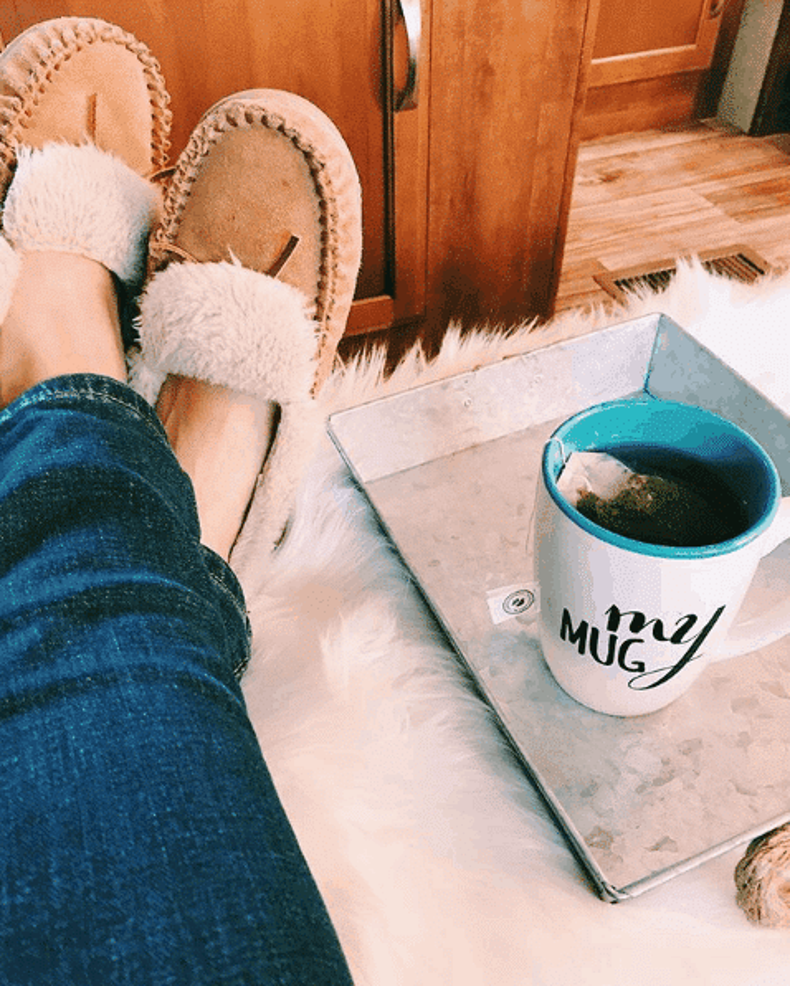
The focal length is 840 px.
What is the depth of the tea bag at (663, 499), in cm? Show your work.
Endpoints: (559, 491), (745, 513)
True span ≈ 7.9 cm
Span in the image = √((745 − 559)² + (513 − 491)²) = 187 px
Distance from the camera = focal length × true span ÷ span in the image = 840 × 7.9 ÷ 187 = 35.5 cm
